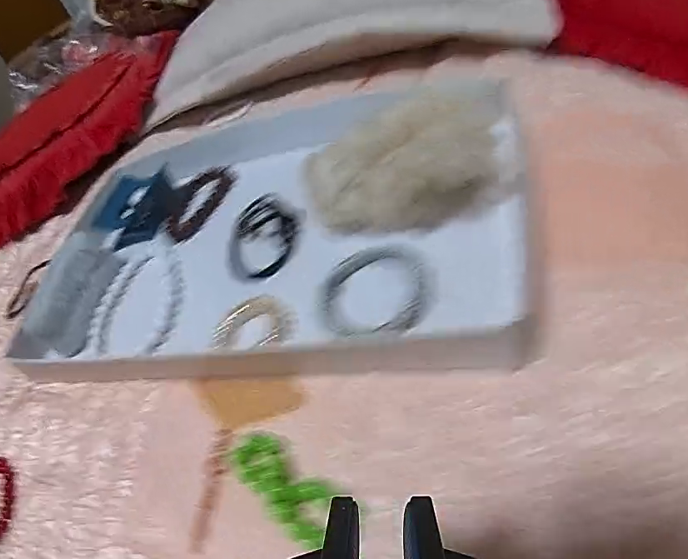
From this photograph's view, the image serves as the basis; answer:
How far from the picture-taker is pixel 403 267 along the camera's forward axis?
26.6cm

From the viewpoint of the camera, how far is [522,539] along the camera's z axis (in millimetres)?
159

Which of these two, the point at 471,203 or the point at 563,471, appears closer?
the point at 563,471

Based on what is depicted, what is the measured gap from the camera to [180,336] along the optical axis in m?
0.29

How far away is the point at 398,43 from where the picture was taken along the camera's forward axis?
1.393ft

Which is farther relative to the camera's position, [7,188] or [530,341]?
[7,188]

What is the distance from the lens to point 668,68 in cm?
32.0

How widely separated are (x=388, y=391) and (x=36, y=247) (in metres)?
0.44

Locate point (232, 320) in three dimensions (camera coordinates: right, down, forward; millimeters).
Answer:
(-62, 22, 284)

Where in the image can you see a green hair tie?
(283, 472)

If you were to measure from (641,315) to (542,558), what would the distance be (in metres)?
0.12

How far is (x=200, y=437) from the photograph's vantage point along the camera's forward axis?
240mm

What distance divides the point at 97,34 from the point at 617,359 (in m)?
1.10

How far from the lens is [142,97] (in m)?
0.49

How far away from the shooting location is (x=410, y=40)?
41.5 centimetres

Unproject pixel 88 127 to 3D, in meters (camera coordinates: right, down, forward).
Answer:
(-0.263, -0.169, 0.475)

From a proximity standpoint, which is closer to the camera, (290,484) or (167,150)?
(290,484)

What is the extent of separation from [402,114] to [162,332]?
0.20m
